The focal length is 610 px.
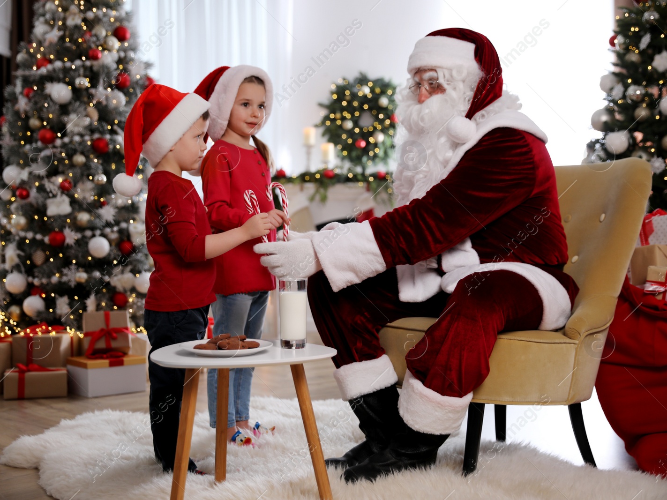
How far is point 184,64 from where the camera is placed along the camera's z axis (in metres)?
5.05

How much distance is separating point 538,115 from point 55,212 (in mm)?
3546

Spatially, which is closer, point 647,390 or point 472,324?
point 472,324

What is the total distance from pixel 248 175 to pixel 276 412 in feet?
3.13

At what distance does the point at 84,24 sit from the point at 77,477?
274 cm

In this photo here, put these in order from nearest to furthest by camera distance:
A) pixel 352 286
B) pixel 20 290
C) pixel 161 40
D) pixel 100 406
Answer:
pixel 352 286 → pixel 100 406 → pixel 20 290 → pixel 161 40

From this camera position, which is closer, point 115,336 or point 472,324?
point 472,324

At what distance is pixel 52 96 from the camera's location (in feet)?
11.0

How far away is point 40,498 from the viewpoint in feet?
5.10

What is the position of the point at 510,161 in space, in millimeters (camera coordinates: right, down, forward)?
(480, -240, 1663)

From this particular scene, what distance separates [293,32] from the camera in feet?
18.3

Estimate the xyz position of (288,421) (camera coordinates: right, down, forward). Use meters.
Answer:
(-0.17, 0.62, 2.20)

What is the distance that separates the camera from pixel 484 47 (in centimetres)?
185

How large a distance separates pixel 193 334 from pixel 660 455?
1361mm

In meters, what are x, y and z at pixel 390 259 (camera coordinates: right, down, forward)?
(0.15, 0.03, 1.64)

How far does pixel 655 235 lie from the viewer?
9.20 ft

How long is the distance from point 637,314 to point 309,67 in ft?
14.1

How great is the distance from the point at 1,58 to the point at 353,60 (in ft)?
9.82

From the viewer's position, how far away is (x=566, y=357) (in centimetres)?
152

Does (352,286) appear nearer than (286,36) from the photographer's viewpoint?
Yes

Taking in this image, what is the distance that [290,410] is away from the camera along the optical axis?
7.84 ft

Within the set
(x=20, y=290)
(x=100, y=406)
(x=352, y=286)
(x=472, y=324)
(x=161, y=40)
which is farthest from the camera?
(x=161, y=40)

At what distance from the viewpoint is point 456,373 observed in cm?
145
